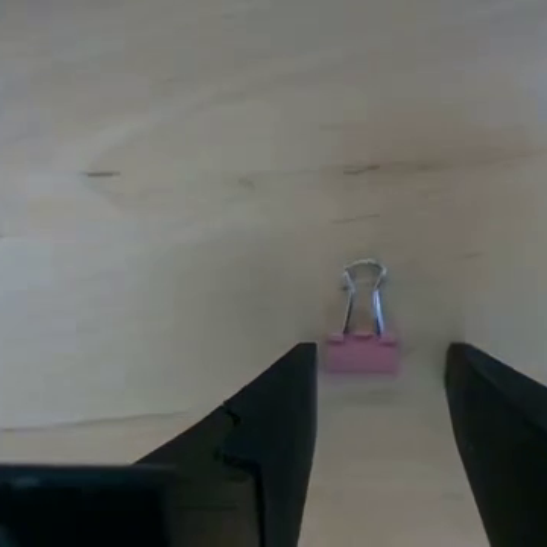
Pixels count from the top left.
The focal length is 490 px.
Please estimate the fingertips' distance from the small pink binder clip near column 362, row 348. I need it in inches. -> About 0.2 inches
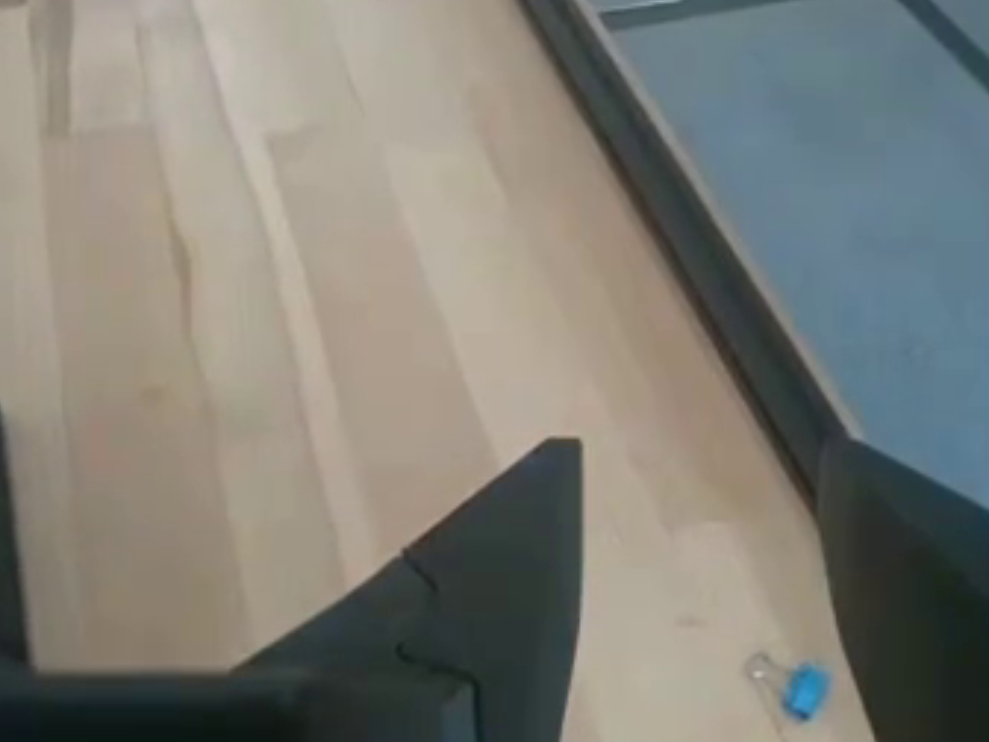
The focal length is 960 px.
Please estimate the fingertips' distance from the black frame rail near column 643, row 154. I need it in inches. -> About 13.3 inches
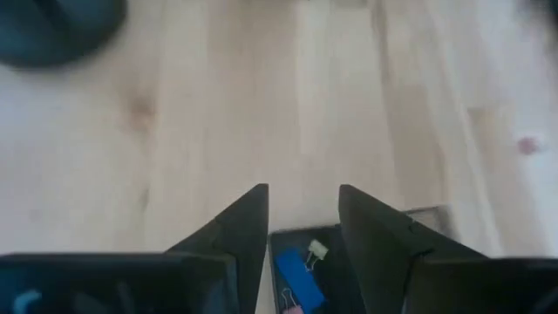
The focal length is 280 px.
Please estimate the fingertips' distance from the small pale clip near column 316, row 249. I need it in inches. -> About 5.7 inches
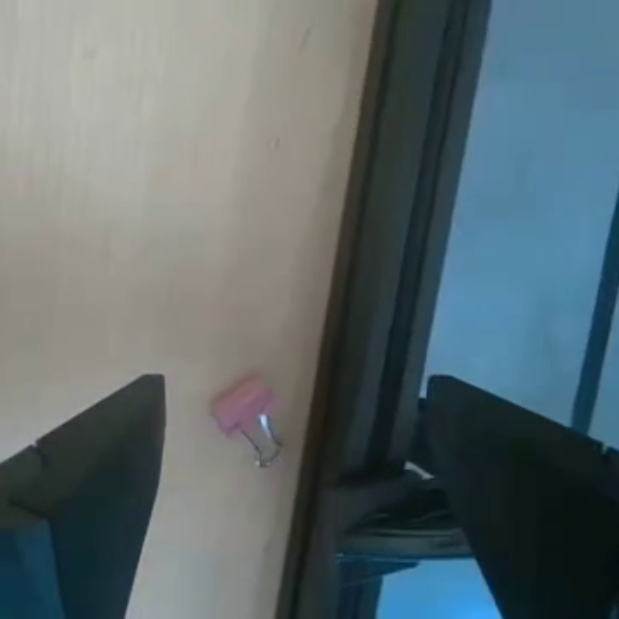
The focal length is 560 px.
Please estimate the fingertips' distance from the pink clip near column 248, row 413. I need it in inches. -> About 1.6 inches
